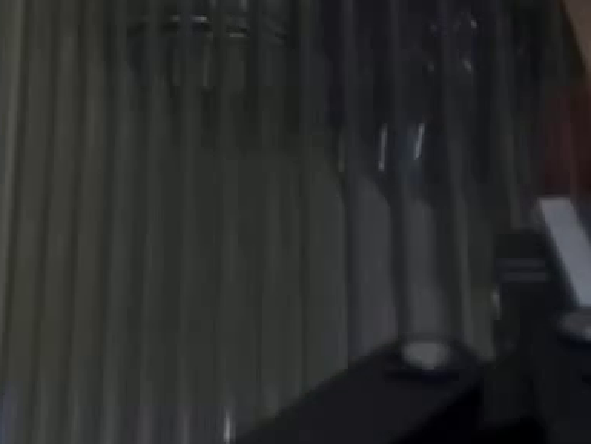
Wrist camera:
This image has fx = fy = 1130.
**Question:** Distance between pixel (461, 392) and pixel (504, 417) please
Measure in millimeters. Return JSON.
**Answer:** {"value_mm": 10}

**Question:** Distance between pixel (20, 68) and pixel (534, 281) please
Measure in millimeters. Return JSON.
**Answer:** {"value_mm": 200}

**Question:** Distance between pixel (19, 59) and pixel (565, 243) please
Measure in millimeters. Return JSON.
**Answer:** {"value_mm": 203}

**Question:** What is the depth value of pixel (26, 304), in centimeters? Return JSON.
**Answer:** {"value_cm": 29.3}

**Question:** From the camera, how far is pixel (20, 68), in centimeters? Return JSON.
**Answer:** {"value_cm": 31.3}

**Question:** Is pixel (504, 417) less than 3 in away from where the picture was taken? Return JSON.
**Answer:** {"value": false}

